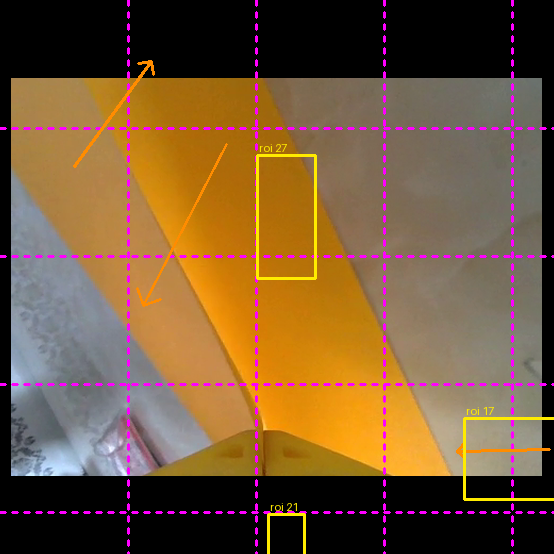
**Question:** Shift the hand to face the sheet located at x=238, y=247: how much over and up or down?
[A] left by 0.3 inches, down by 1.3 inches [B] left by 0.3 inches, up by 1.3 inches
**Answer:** [B] left by 0.3 inches, up by 1.3 inches

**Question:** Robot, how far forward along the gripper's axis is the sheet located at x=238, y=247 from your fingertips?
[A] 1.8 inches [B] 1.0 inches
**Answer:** [A] 1.8 inches

